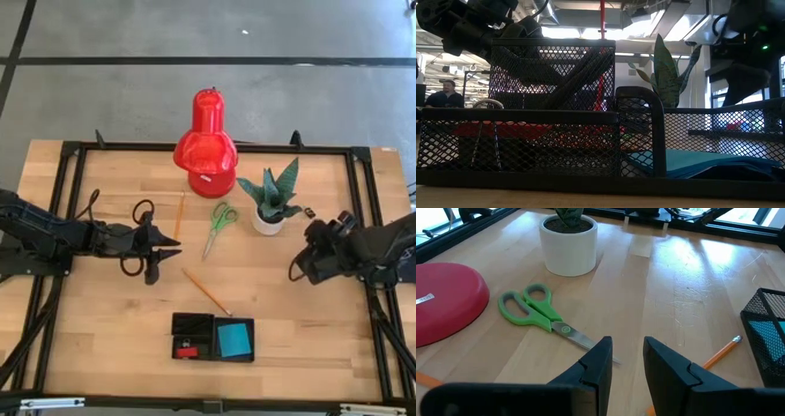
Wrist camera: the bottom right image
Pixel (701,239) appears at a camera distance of 19.9 inches.
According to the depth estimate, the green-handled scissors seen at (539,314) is 10.5 inches from the camera.
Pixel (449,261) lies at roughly 14.1 inches from the camera.
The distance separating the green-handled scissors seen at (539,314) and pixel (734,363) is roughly 10.1 inches.
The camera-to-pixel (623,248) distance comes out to 17.3 inches.
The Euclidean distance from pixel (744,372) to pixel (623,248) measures 12.7 inches.
